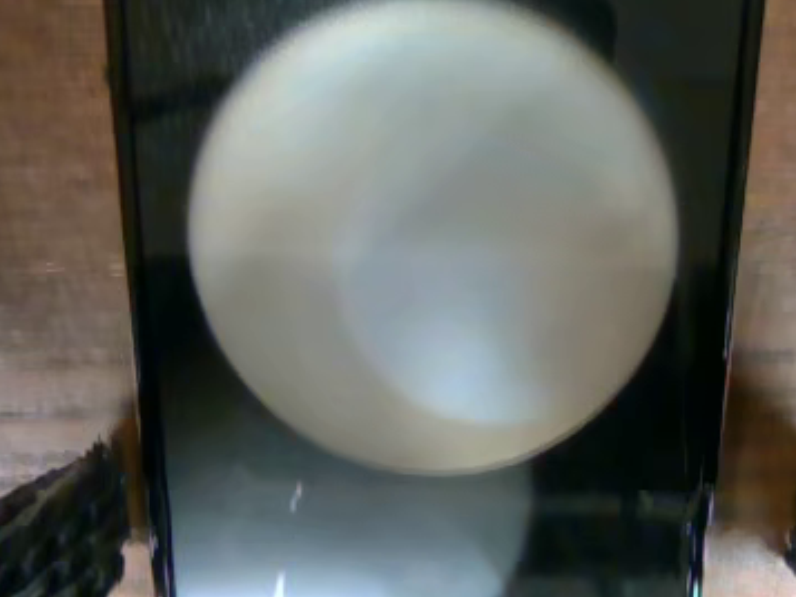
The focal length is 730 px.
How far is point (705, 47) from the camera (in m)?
0.09
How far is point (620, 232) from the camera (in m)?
0.09
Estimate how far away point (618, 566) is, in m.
0.10
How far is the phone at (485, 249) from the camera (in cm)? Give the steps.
Real size ≈ 7.7 cm
Edge pixels: (128, 249), (736, 249)
Apparent size = 736 − 128 = 608 px
Distance = focal length × real size ÷ apparent size = 730 × 7.7 ÷ 608 = 9.2 cm
